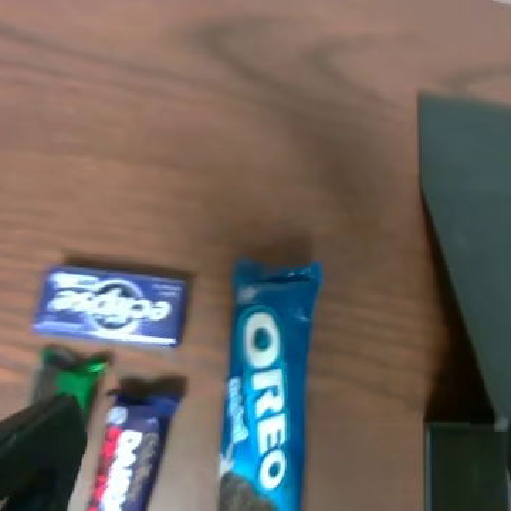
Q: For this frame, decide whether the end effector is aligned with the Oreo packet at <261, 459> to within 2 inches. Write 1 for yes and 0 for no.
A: 0
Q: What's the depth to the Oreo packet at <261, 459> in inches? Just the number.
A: 8.8
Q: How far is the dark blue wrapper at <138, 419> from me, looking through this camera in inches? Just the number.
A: 9.5
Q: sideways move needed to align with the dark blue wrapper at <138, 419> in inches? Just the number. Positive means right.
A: -3.2
